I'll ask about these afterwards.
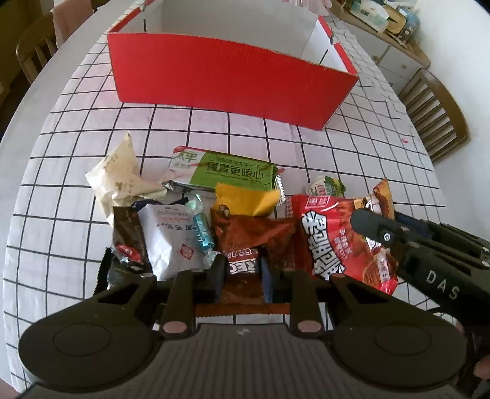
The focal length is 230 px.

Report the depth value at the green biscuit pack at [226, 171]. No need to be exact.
219 millimeters
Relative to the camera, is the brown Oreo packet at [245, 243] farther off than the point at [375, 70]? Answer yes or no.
No
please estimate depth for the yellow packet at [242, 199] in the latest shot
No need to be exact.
194 millimeters
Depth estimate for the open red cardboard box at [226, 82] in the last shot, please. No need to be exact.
225 millimeters
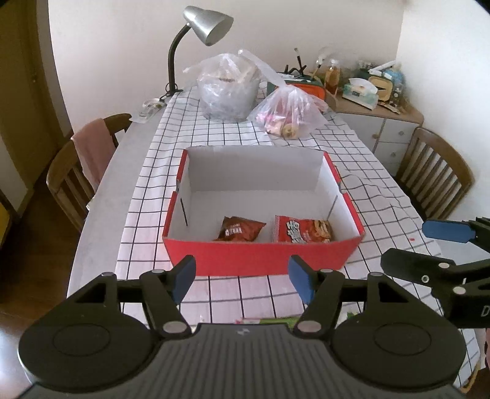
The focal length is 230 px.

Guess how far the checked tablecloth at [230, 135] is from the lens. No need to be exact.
661 millimeters
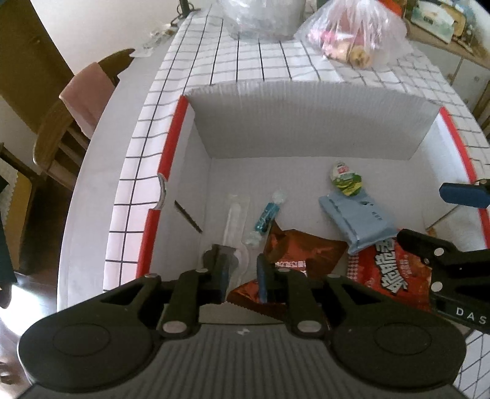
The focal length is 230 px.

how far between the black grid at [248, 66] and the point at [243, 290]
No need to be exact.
383 millimeters
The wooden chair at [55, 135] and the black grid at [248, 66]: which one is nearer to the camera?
The black grid
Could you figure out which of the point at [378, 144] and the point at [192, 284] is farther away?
The point at [378, 144]
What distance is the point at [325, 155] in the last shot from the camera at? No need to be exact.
264 millimeters
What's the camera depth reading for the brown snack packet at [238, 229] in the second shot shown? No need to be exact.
357 millimeters
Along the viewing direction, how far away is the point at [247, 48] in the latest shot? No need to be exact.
410 millimeters
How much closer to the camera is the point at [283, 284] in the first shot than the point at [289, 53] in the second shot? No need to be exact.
809 millimeters
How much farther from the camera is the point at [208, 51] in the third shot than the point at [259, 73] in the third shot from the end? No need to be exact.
217 millimeters
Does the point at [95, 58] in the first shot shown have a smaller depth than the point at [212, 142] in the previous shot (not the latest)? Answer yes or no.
Yes
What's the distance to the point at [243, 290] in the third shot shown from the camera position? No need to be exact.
180 millimeters
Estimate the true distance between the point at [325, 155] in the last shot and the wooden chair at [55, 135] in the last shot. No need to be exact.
633 millimeters
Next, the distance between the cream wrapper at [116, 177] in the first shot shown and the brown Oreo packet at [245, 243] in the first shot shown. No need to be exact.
118 millimeters
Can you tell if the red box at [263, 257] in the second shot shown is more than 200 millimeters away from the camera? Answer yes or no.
Yes
